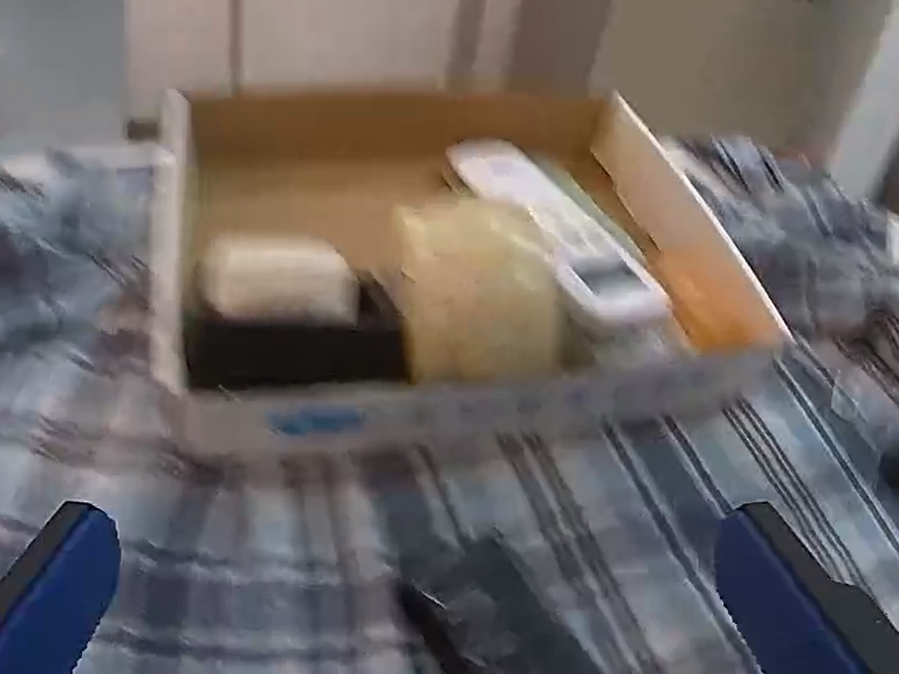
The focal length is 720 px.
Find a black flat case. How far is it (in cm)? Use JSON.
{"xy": [508, 637], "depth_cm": 18.2}
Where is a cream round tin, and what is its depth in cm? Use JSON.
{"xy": [477, 304], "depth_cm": 22.0}
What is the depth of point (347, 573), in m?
0.208
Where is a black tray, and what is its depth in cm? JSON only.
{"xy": [293, 353], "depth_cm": 22.0}
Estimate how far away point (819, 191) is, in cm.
38.7
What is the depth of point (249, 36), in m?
1.562
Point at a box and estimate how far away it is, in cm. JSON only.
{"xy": [477, 403], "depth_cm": 23.3}
